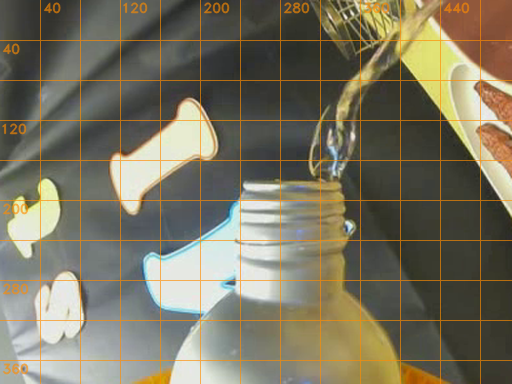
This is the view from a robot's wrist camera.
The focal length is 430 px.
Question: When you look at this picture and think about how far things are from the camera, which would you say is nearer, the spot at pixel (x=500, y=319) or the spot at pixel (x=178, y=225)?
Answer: spot at pixel (x=500, y=319)

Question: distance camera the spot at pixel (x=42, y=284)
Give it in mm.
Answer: 960

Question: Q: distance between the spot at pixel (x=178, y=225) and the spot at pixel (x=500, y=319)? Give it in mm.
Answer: 575

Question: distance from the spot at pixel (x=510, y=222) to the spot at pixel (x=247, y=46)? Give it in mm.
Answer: 629

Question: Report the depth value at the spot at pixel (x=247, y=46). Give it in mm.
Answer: 837

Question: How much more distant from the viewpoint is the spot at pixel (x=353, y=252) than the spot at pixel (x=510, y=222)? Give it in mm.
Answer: 100

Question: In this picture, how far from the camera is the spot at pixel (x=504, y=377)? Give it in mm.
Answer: 451

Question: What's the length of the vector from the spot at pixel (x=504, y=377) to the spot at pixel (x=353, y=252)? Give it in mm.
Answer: 308

